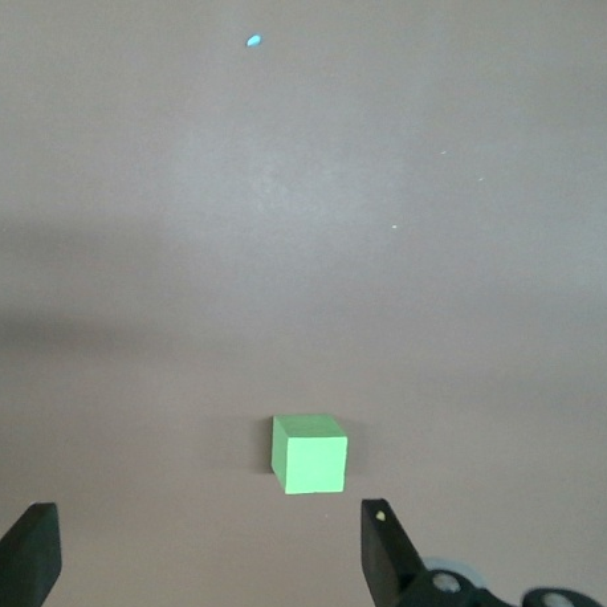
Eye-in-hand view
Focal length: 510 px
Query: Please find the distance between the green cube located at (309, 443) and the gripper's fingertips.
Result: 34.1 cm
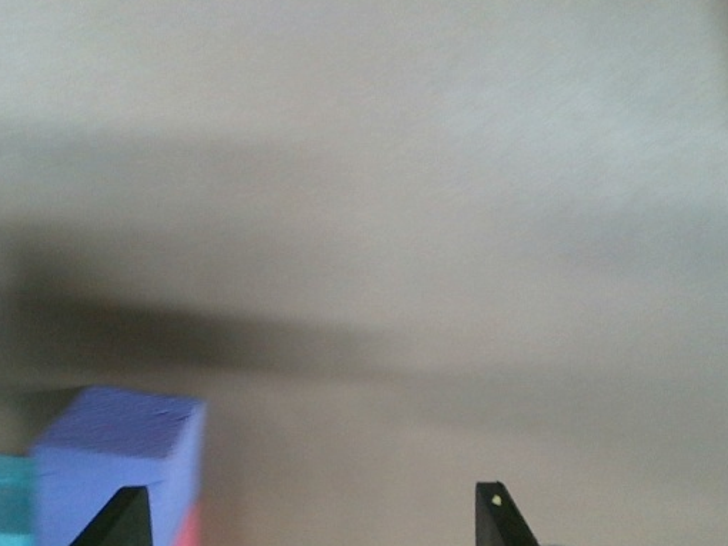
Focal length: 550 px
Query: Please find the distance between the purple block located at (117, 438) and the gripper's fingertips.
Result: 12.5 cm
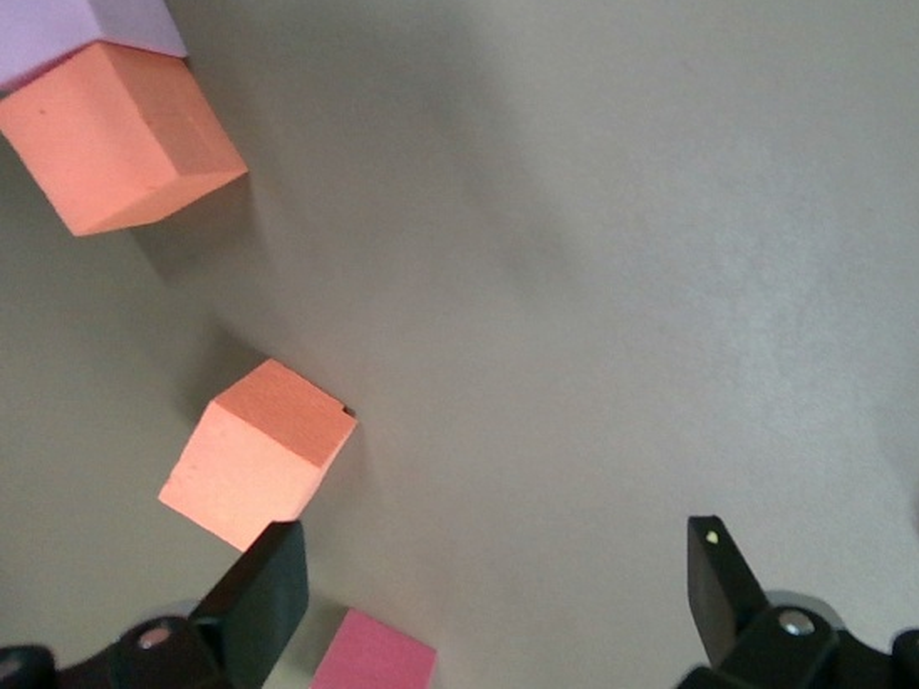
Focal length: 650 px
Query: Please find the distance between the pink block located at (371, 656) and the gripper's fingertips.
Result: 25.5 cm
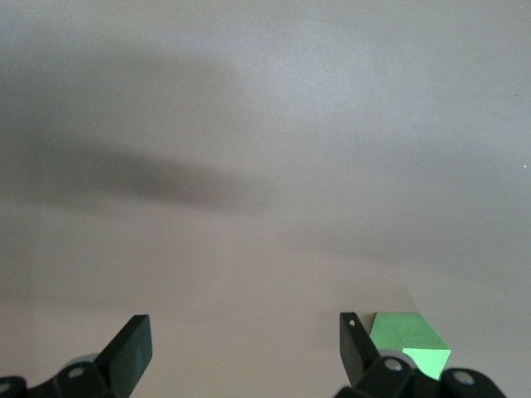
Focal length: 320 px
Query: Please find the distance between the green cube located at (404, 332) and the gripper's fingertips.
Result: 28.0 cm
